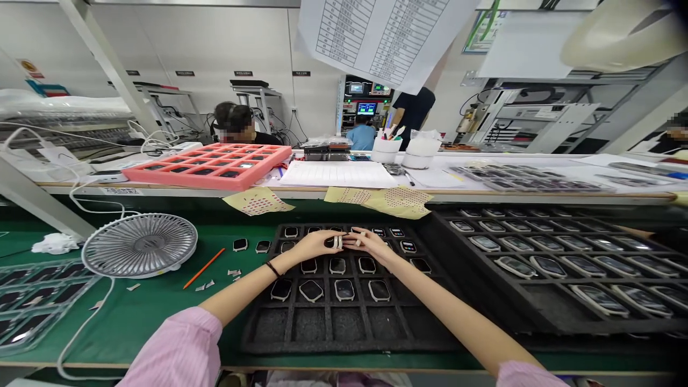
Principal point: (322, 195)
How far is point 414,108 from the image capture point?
1.745 m

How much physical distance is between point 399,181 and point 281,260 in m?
0.380

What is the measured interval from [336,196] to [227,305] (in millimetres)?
336

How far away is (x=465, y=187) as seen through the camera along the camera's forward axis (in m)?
0.432

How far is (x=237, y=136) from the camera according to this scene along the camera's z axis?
105.7 cm

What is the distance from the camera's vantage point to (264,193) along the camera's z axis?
43.9 centimetres

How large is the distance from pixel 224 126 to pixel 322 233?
3.233 ft

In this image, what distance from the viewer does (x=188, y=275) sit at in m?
0.428

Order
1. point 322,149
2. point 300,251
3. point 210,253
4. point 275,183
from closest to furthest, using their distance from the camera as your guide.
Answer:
1. point 300,251
2. point 275,183
3. point 210,253
4. point 322,149

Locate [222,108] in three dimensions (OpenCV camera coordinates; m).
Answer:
(-0.539, -0.619, 0.923)

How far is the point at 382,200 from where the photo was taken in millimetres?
448

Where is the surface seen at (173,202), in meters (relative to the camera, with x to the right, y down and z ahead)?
(-0.944, 0.064, 1.088)

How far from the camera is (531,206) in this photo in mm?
537

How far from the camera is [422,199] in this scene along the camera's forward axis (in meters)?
0.442

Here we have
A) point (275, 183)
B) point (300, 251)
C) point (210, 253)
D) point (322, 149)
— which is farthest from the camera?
point (322, 149)

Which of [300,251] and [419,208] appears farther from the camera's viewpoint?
[419,208]

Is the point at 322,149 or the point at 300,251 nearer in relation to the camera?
the point at 300,251

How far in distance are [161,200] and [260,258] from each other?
3.540 ft

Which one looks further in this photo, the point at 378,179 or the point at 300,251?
the point at 378,179

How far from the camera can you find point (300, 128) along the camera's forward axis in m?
3.109

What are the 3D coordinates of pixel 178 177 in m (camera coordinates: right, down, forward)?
(-0.339, -0.054, 0.403)

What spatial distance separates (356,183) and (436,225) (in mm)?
280

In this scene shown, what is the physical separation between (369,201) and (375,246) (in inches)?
5.72
